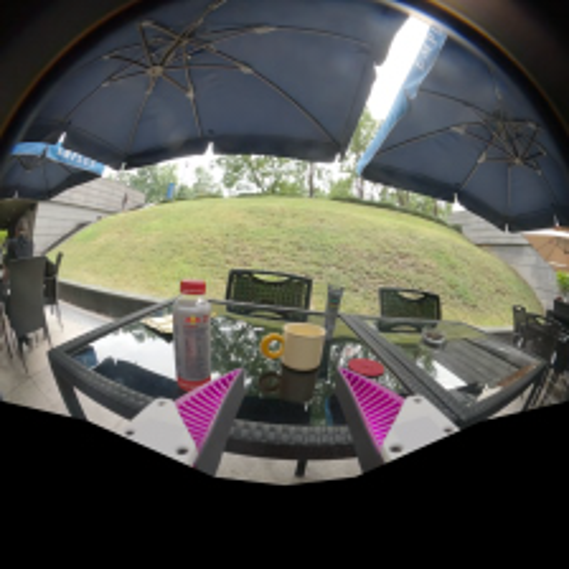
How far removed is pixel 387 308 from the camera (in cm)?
113.5

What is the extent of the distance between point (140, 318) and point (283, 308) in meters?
0.614

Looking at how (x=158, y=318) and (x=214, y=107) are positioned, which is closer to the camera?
(x=158, y=318)

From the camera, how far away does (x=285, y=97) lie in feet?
4.065

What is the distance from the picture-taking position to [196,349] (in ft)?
0.997

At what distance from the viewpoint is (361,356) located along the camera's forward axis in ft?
1.759

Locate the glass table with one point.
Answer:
(115, 351)

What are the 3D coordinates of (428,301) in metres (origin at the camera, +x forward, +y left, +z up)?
(1.173, -0.890, -0.106)

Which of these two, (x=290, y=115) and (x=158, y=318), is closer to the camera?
(x=158, y=318)

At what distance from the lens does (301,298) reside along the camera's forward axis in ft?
3.999

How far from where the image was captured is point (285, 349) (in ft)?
1.458

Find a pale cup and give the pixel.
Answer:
(303, 346)

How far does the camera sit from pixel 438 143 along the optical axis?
127.9 cm

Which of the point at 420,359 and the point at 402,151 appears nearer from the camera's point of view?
the point at 420,359

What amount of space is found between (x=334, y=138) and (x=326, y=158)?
21.6cm

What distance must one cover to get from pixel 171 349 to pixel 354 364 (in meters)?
0.423

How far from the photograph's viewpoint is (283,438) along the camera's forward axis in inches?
9.02

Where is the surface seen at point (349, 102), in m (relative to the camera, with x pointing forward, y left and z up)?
(1.183, -0.483, 1.360)

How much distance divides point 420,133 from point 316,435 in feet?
6.920

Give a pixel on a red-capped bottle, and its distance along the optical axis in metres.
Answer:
[194,336], 0.300 metres
